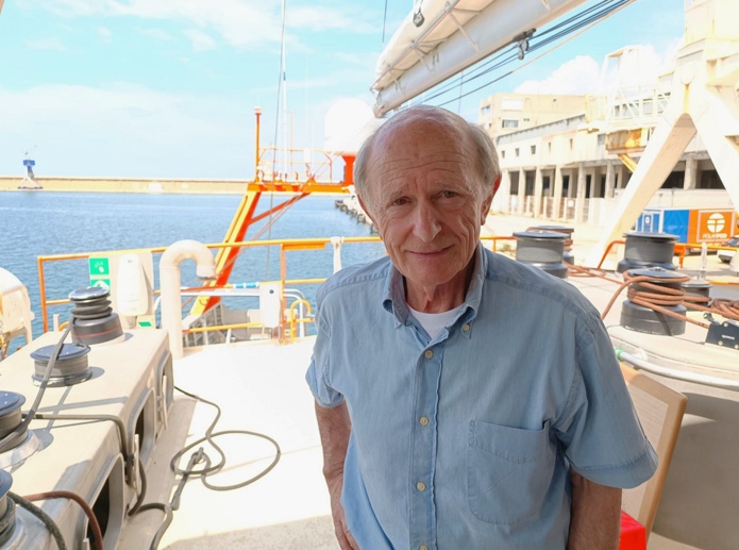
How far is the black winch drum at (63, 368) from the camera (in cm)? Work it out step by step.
Edges: (32, 374), (91, 373)
True size ≈ 28.6 cm
Size in the image = sqrt((91 - 32)^2 + (374 - 373)^2) = 59 px
Focal length ≈ 500 px
Depth = focal length * true size / size in the image = 500 * 28.6 / 59 = 242.4 cm
